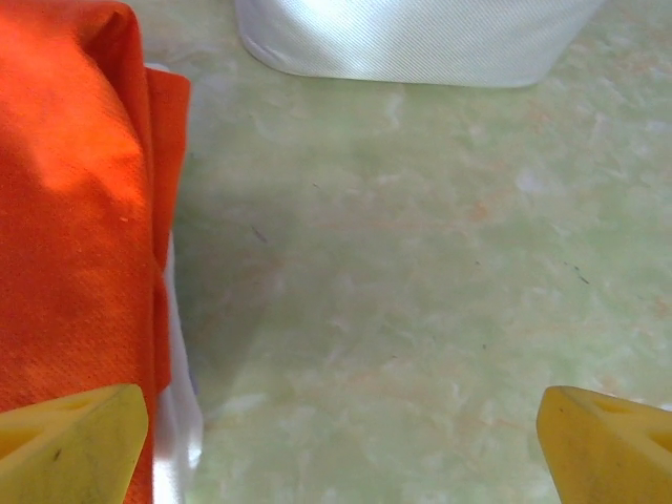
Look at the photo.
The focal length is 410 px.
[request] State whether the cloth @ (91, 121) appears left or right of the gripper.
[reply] The answer is left.
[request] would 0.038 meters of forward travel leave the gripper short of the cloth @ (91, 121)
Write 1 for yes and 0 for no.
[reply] 1
